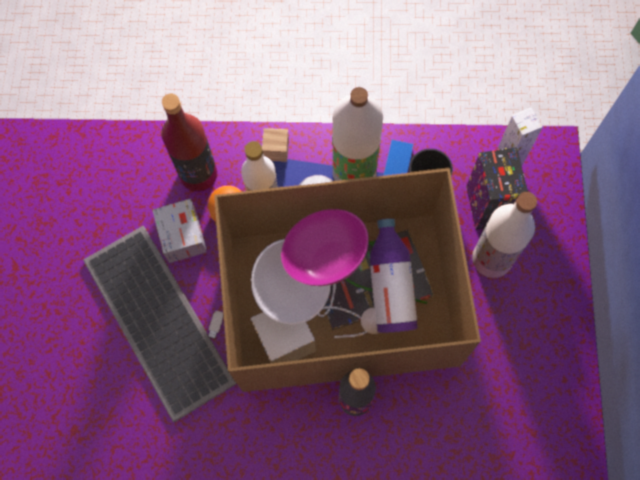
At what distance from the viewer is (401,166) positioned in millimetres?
1626

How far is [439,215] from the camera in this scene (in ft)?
5.046

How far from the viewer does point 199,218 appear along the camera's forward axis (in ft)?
5.320

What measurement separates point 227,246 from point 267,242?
127mm

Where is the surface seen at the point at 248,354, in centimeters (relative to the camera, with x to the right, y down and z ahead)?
(-13.2, 21.1, 153.1)

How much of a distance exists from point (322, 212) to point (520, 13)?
1.421 meters

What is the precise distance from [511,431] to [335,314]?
1.237 ft

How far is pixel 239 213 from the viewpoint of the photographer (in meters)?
1.484

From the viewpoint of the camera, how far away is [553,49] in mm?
2502

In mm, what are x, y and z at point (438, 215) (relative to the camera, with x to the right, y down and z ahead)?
(221, -46, 1549)

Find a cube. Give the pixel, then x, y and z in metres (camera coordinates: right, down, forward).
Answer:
(275, 144), at (-0.086, -0.186, 1.617)

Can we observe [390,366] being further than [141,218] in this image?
No

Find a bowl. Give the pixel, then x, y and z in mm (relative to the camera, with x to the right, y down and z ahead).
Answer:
[284,290], at (-62, 88, 1452)

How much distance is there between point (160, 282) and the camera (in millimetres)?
1566

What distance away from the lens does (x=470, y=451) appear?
147.2 centimetres

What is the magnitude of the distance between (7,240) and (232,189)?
1.486ft

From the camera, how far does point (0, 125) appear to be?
5.555 feet

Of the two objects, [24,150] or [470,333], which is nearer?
[470,333]

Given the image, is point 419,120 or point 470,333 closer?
point 470,333
